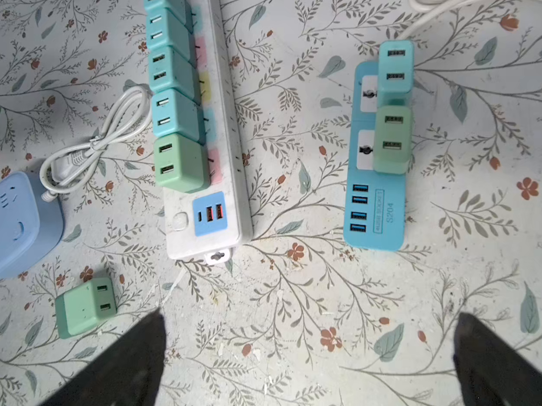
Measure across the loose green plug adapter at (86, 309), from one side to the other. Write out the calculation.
Physical size ~ 4.5 cm
Opposite edges: (75, 287), (95, 327)
Apparent size = sqrt((95 - 75)**2 + (327 - 287)**2) = 45 px
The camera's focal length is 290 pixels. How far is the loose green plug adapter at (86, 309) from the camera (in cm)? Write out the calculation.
Depth = focal length * physical size / apparent size = 290 * 4.5 / 45 = 29.0 cm
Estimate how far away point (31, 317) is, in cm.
33.3
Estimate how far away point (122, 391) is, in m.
0.071
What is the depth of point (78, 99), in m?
0.389
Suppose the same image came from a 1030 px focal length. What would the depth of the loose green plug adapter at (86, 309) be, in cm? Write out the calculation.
Depth = focal length * physical size / apparent size = 1030 * 4.5 / 45 = 103.0 cm
